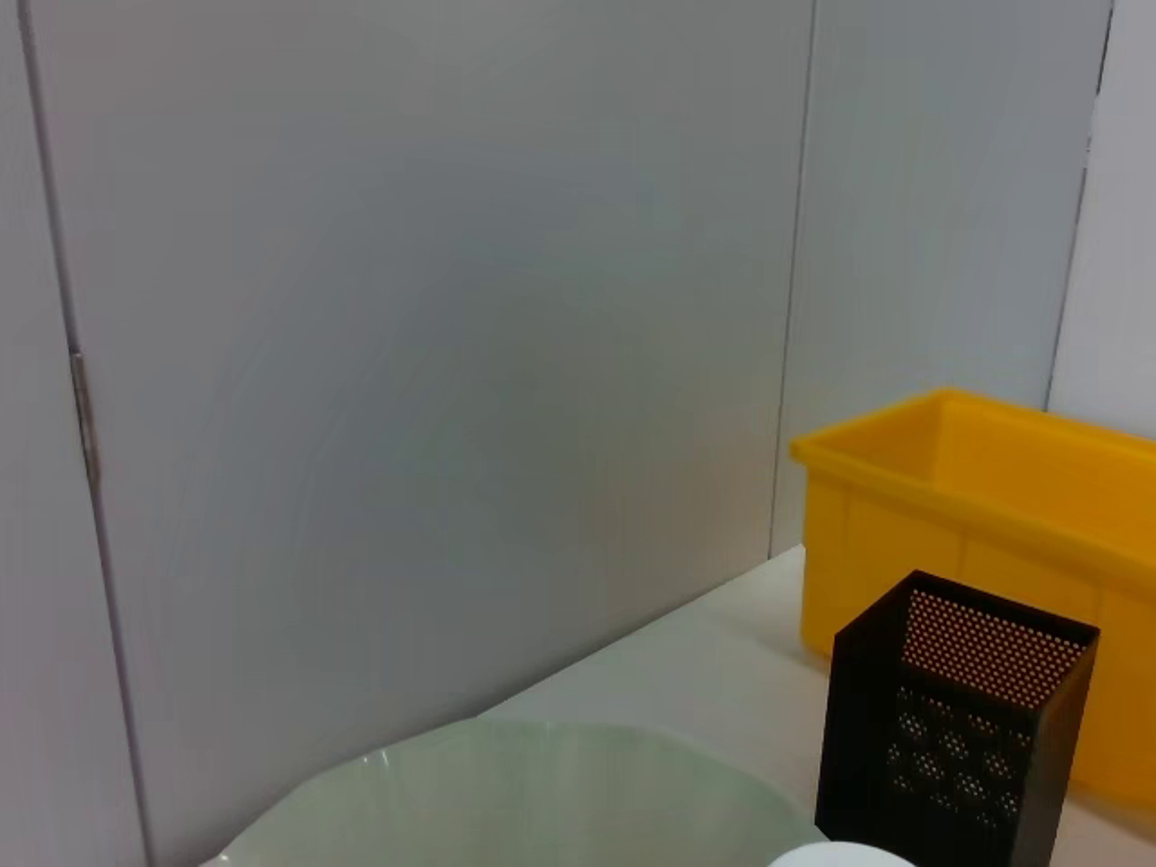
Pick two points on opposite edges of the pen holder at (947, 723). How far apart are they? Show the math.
Physical size ~ 9.3 cm
Edges: (828, 698), (1075, 753)
Size in pixels = sqrt((1075 - 828)**2 + (753 - 698)**2) = 253 px
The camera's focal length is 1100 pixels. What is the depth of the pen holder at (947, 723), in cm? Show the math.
Depth = focal length * physical size / size in pixels = 1100 * 9.3 / 253 = 40.4 cm
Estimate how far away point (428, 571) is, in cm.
50.5
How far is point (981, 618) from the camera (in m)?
0.434
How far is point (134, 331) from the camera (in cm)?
38.2
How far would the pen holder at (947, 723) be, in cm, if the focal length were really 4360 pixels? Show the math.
Depth = focal length * physical size / size in pixels = 4360 * 9.3 / 253 = 160.3 cm
